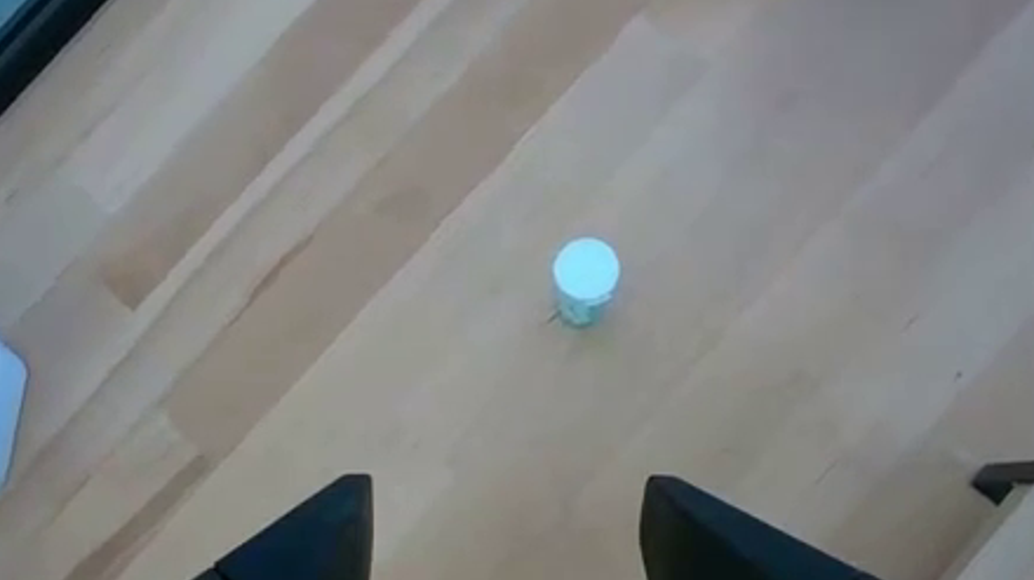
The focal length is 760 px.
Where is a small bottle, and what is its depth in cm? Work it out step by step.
Position in the image: (583, 268)
Edges: (555, 282), (616, 282)
Span in the image = 616 − 555 = 61 px
Real span ≈ 2.5 cm
Distance = focal length × real span / span in the image = 760 × 2.5 / 61 = 31.1 cm
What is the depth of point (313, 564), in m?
0.076
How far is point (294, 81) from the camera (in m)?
0.413
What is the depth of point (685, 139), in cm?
37.7
